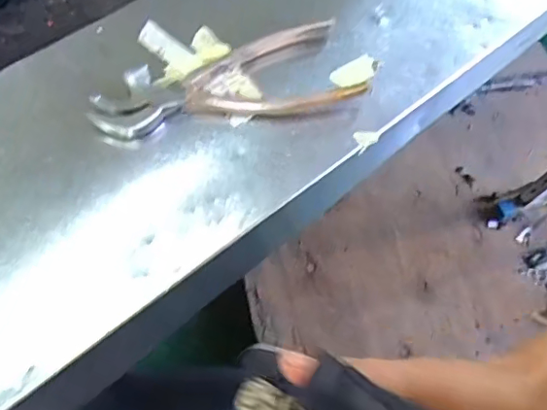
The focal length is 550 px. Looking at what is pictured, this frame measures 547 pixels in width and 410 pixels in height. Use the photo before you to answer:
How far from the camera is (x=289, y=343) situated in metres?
0.925

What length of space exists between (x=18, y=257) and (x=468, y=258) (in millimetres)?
841

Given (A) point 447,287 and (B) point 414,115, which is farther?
(A) point 447,287

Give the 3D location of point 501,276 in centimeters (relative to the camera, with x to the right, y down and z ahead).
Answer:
(41.4, 13.0, 98.8)

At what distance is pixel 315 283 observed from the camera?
3.210 ft

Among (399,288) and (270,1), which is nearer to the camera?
(270,1)

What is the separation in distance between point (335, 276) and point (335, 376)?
0.782 metres

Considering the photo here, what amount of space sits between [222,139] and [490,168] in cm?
89.3

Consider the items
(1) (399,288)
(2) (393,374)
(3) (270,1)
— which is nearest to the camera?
(2) (393,374)

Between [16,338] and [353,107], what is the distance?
0.882 ft

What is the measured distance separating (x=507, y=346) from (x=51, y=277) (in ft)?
2.631

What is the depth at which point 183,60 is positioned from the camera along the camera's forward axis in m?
0.423

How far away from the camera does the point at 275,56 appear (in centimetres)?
43.1

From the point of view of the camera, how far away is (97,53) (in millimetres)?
429

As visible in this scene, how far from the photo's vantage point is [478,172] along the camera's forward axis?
112.2cm

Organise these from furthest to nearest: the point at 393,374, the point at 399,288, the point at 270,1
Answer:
the point at 399,288
the point at 270,1
the point at 393,374

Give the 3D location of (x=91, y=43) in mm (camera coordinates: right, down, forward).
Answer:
(-142, -126, 433)

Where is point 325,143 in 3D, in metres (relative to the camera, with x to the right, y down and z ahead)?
(0.037, -0.044, 0.392)

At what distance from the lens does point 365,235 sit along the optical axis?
100.3 centimetres

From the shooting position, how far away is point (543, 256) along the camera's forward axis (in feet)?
3.288

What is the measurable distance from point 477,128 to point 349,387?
1072mm

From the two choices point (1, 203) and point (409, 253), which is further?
point (409, 253)

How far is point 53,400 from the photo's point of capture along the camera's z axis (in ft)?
1.055
